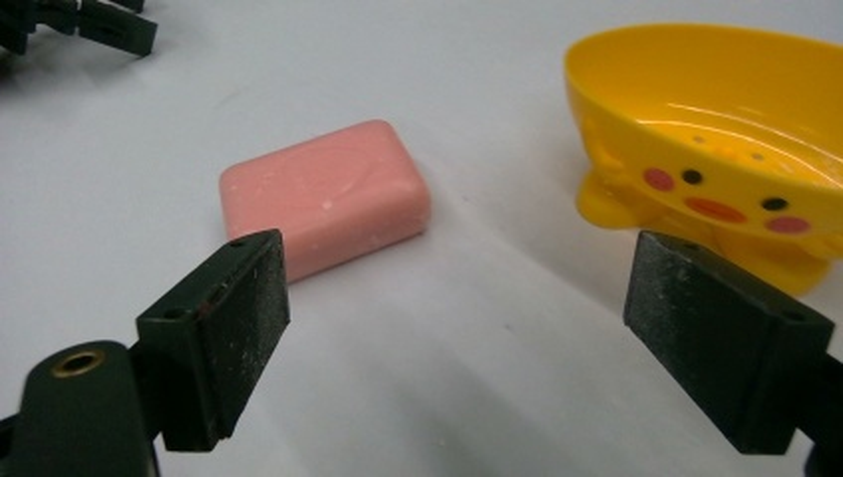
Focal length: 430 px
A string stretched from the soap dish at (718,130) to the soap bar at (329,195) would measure fifteen centimetres.
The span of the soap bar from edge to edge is eight centimetres.
